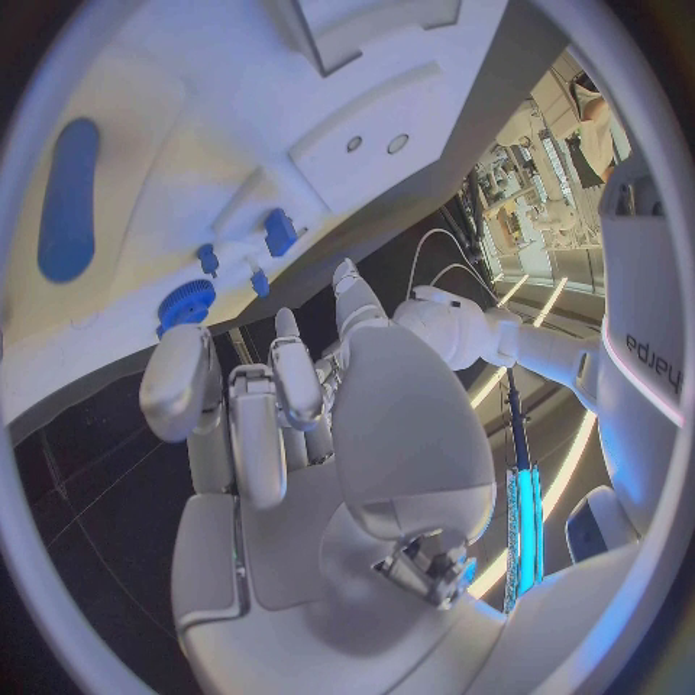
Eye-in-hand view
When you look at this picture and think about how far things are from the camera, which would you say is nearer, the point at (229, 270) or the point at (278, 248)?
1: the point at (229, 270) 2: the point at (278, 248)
2
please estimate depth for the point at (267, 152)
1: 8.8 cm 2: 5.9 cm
1
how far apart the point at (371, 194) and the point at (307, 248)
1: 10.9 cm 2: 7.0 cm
1
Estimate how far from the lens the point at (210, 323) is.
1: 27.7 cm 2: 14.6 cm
1
